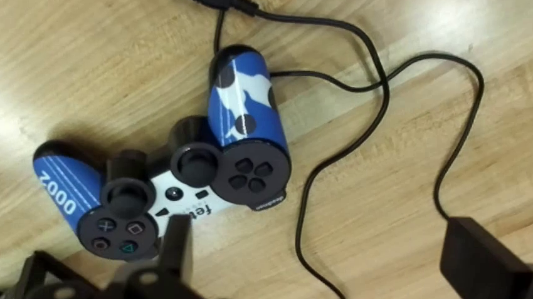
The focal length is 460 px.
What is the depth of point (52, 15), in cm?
25.5
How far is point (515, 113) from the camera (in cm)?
29.7
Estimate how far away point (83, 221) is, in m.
0.257
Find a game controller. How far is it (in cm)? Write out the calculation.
Position in the image: (219, 167)
Endpoints: (67, 222), (278, 112)
Apparent span = sqrt((278 - 67)^2 + (222 - 112)^2) = 238 px
Real span ≈ 13.3 cm
Distance from the camera = focal length * real span / apparent span = 460 * 13.3 / 238 = 25.7 cm
